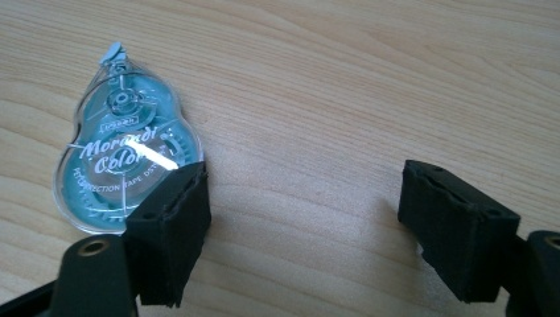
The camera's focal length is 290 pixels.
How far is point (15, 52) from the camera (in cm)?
15.2
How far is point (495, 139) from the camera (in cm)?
12.4
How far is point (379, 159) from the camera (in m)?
0.119
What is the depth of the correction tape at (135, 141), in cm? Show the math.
Actual size ≈ 6.1 cm
Opposite edges: (57, 202), (171, 88)
Apparent size = √((171 - 57)² + (202 - 88)²) = 161 px
Distance = focal length · actual size / apparent size = 290 · 6.1 / 161 = 11.0 cm
